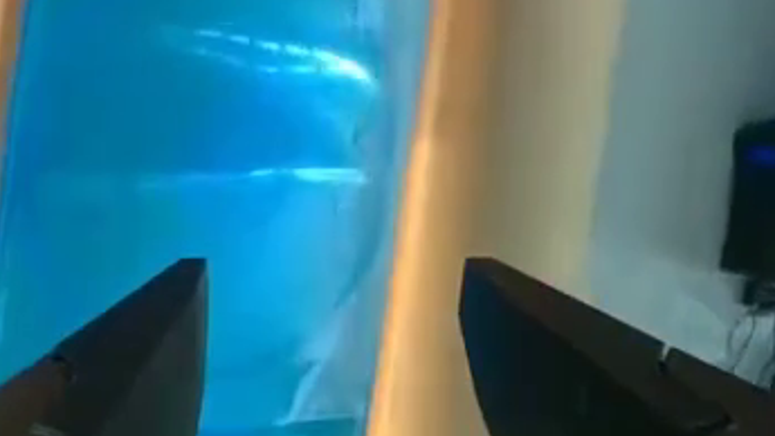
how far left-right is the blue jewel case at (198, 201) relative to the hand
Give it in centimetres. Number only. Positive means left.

3.6

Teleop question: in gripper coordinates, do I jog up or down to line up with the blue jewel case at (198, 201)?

down

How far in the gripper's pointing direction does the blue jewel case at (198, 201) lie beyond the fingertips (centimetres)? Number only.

10.8

